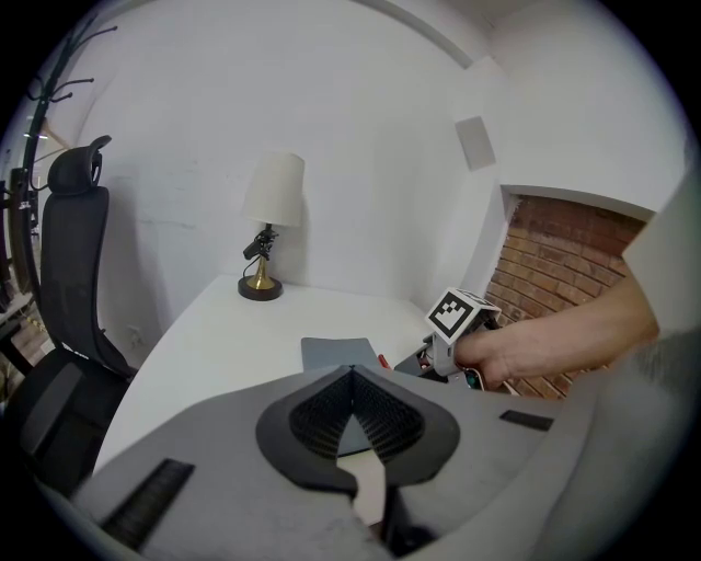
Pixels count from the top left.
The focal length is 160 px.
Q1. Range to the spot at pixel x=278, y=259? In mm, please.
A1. 536 mm

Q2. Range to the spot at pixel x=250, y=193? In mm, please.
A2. 333 mm

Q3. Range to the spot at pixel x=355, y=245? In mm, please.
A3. 608 mm

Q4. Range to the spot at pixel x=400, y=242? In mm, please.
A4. 663 mm

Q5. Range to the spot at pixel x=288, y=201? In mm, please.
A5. 363 mm

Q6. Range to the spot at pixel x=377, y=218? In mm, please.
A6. 597 mm

